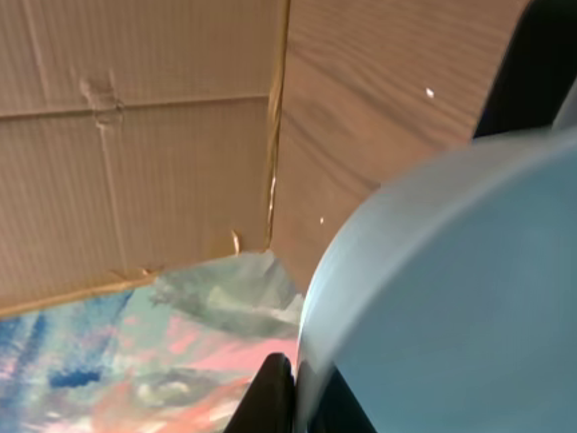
1. Is the point at (317, 177) nearer the camera than the point at (422, 338) is?
No.
2. Figure out whether the point at (219, 422) or the point at (91, 58) is nearer the camera. Reply in plain English.
That's the point at (91, 58).
3. From where this photo was taken, how far away is the point at (124, 416)? Reply in plain English.
About 26.4 inches.
